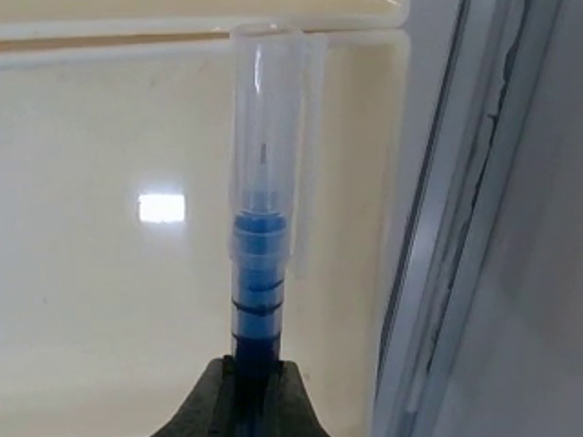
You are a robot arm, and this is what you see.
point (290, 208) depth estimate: 0.12 metres
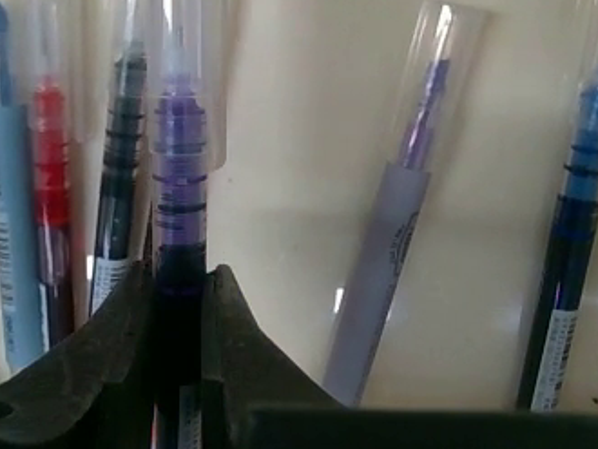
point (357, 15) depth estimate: 0.17 metres
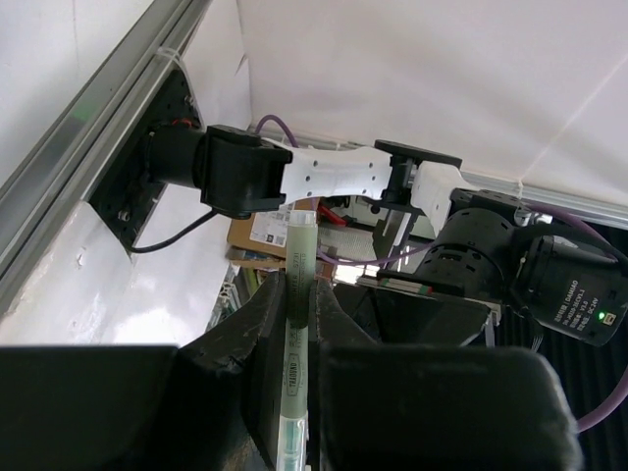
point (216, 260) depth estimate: 0.77 metres
